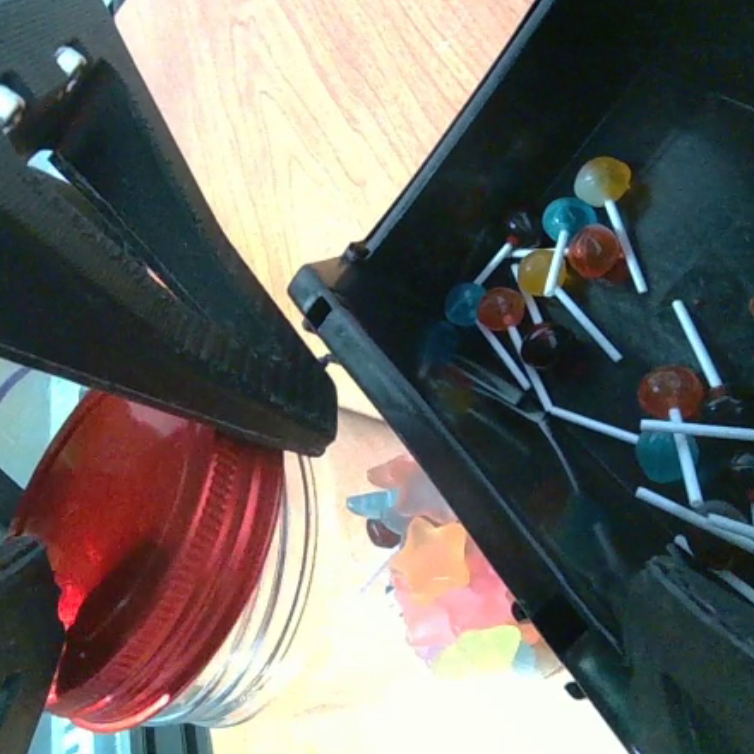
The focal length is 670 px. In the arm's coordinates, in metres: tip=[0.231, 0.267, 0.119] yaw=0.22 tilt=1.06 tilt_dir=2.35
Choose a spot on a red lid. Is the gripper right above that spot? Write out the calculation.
Red lid: pixel (151, 506)
Spot straight below the gripper: (638, 606)
Error right in the image ≈ -0.023 m
Error up in the image ≈ 0.011 m
Image right, in the arm's axes = (cos(yaw), sin(yaw)) = (cos(0.22), sin(0.22)) = (0.976, 0.218)
Image up, in the arm's axes = (-sin(yaw), cos(yaw)) = (-0.218, 0.976)
Move = error right · image right + error up · image up = -0.023 · (0.976, 0.218) + 0.011 · (-0.218, 0.976) = (-0.025, 0.006) m
New position = tip + move = (0.231, 0.267) + (-0.025, 0.006) = (0.206, 0.273) m
Distance to move = √((-0.025)² + 0.006²) = 0.026 m
Lined up (within 0.02 m)? 0.026 ≥ 0.02, so no
